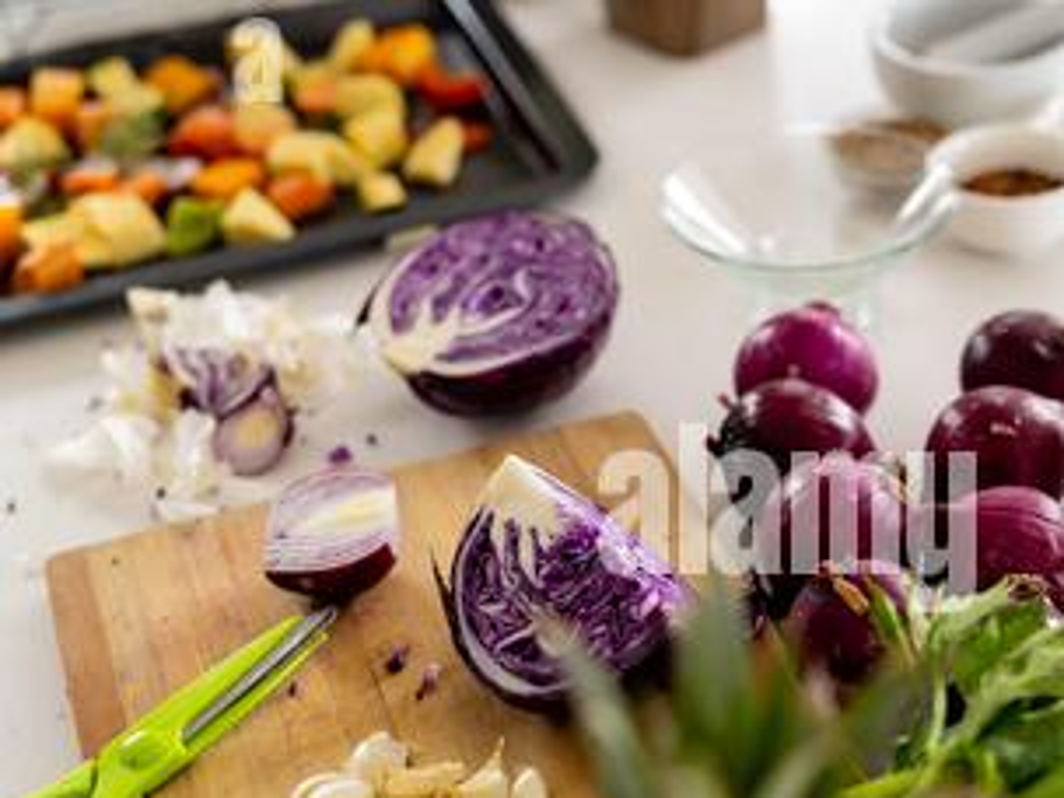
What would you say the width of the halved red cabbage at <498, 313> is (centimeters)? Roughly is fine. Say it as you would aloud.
Twelve centimetres.
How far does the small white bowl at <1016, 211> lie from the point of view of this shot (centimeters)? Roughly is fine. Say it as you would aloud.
One hundred forty-seven centimetres.
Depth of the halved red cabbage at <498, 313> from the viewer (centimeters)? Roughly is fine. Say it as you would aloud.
One hundred thirty-eight centimetres.
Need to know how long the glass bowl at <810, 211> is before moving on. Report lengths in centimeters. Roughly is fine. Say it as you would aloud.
Fifteen centimetres.
